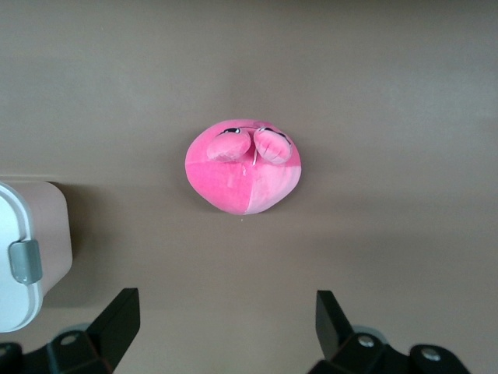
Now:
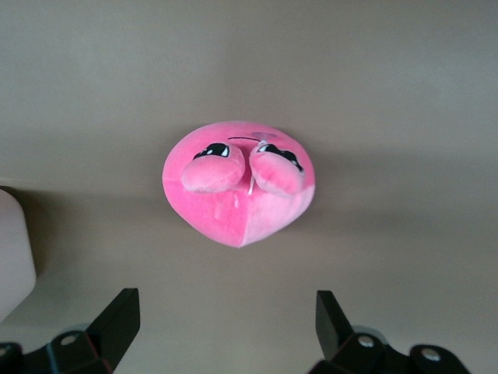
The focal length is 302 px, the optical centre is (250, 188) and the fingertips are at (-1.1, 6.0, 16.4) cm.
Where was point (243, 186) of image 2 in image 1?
[249, 159]
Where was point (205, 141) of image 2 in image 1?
[220, 130]
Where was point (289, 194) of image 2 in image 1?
[282, 159]
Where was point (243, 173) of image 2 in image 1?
[249, 145]
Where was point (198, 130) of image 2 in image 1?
[213, 125]
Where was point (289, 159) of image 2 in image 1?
[281, 135]
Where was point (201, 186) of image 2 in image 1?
[222, 152]
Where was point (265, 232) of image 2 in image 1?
[265, 198]
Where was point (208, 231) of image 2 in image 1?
[221, 200]
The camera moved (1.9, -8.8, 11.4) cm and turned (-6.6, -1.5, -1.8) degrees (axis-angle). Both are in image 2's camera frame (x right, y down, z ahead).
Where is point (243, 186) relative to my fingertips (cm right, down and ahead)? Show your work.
Match in image 1: (249, 159)
Lens distortion: small
Corrected for the turn = (249, 159) rotated by (6.6, 1.5, 1.8) degrees = (258, 123)
Shift in y = 123 − 186 = -63 px
Pixels from centre = 123 − 188 = -65 px
Depth = (focal length × move down − pixels from centre × move ahead) ÷ shift = (302 × (-8.8) − (-65) × 11.4) ÷ (-63) = (-2657.6 − (-741)) ÷ (-63) = -1916.6 ÷ (-63) = 30.4 cm
Right of the camera = (x − centre x) × depth ÷ focal length = (243 − 250) × 30.4 ÷ 302 = -0.7 cm
Down from the camera = (y − centre y) × depth ÷ focal length = (186 − 188) × 30.4 ÷ 302 = -0.2 cm
From the fingertips = (right, down, depth) − fingertips = (-0.7, -0.2, 30.4) − (-1.1, 6.0, 16.4) = (0.4, -6.2, 14.0) cm
Between the fingers? no
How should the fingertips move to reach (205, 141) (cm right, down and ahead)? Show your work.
Match in image 1: (220, 130)
Lens distortion: small
Corrected for the turn = (220, 130) rotated by (6.6, 1.5, 1.8) degrees = (230, 92)
Shift in y = 92 − 141 = -49 px
Pixels from centre = 92 − 188 = -96 px
Depth = (focal length × move down − pixels from centre × move ahead) ÷ shift = (302 × (-8.8) − (-96) × 11.4) ÷ (-49) = (-2657.6 − (-1094.4)) ÷ (-49) = -1563.2 ÷ (-49) = 31.9 cm
Right of the camera = (x − centre x) × depth ÷ focal length = (205 − 250) × 31.9 ÷ 302 = -4.8 cm
Down from the camera = (y − centre y) × depth ÷ focal length = (141 − 188) × 31.9 ÷ 302 = -5.0 cm
From the fingertips = (right, down, depth) − fingertips = (-4.8, -5.0, 31.9) − (-1.1, 6.0, 16.4) = (-3.7, -11.0, 15.5) cm
Between the fingers? no
